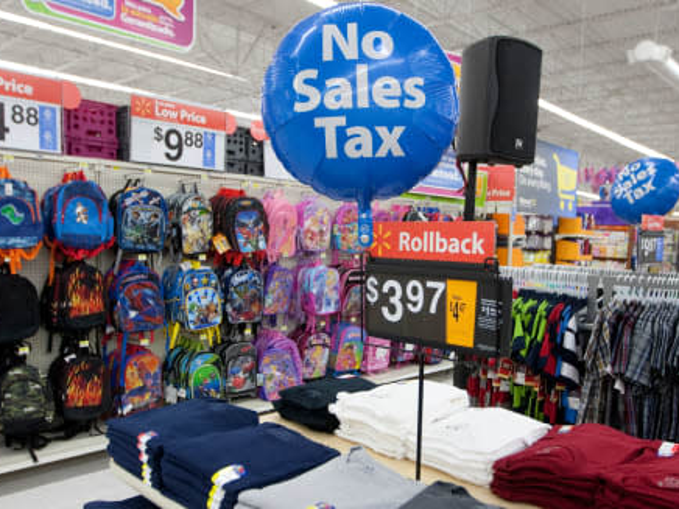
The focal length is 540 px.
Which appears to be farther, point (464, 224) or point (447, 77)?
point (447, 77)

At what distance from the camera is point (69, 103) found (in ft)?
11.1

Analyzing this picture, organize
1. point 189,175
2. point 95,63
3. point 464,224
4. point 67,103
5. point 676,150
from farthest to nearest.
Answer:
point 676,150 → point 95,63 → point 189,175 → point 67,103 → point 464,224

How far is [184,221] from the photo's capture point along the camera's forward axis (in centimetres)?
363

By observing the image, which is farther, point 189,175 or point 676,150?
point 676,150

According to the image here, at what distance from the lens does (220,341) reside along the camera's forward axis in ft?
13.3

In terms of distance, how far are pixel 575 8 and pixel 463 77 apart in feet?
28.2

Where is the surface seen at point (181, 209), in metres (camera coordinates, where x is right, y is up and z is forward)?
(-1.08, 0.31, 3.66)

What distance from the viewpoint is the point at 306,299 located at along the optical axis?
4372 mm

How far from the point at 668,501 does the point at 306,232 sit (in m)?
3.43

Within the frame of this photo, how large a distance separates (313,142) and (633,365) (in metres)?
1.88

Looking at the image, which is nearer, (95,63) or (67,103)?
(67,103)

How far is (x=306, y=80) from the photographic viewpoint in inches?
60.0

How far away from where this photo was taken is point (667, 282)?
8.83ft

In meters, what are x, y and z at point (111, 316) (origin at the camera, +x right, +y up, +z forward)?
(-1.50, -0.41, 3.54)

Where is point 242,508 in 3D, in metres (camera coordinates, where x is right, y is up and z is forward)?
(-0.21, -0.55, 1.16)

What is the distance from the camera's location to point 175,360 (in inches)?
150

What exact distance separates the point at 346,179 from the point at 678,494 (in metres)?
1.12

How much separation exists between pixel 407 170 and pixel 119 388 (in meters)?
2.80

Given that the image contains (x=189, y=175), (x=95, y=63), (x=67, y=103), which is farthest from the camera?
(x=95, y=63)

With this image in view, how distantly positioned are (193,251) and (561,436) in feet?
9.12

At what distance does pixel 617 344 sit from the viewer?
99.8 inches

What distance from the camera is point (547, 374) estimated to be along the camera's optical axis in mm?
2719
